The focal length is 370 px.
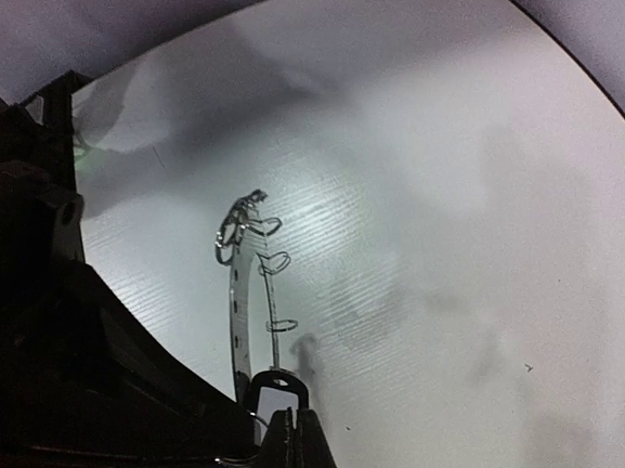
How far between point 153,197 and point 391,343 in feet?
0.94

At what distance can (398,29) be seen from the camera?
0.44 m

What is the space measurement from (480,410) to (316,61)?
42.2 cm

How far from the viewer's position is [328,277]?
1.086ft

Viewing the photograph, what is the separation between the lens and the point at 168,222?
367mm

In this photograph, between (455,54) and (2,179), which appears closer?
(2,179)

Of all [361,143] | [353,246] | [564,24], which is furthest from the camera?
[564,24]

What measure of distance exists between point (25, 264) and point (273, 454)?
8.3 centimetres

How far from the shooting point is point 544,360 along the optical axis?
28.3cm

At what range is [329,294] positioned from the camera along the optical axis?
1.069 ft

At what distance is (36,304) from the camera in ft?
0.25

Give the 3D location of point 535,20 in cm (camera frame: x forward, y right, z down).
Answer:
(46.9, 37.3, -35.2)

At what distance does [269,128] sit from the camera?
0.40 metres

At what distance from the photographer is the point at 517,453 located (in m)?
0.26

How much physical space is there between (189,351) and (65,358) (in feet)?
0.84

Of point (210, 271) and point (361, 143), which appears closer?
point (210, 271)

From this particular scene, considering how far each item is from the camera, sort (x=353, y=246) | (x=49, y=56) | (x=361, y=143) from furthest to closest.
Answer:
(x=49, y=56), (x=361, y=143), (x=353, y=246)

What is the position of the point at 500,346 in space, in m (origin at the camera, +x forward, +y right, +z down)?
(0.293, 0.169, 0.099)

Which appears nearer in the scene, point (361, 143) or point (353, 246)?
point (353, 246)

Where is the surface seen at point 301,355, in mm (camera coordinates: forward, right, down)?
(309, -9, 105)

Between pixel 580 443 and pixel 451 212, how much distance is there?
0.867 feet

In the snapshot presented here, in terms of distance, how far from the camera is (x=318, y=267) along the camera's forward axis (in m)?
0.34

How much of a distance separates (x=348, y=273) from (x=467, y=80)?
28.1 centimetres
